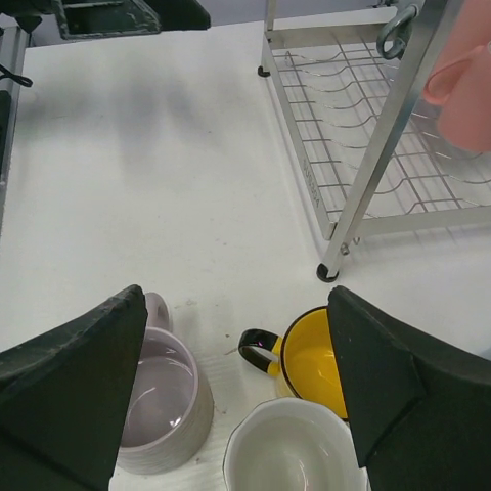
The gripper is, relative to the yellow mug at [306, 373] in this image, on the left.
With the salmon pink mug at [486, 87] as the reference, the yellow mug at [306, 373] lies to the left in the picture.
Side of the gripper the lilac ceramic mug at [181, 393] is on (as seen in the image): left
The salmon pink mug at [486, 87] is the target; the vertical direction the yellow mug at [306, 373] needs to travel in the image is up.
